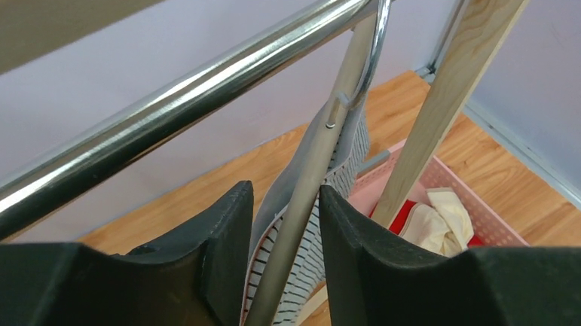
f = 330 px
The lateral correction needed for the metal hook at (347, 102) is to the right.
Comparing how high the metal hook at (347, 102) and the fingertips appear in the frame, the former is higher.
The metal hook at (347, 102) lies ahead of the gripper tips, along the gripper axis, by 2 cm.
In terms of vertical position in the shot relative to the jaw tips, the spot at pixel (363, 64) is further up.
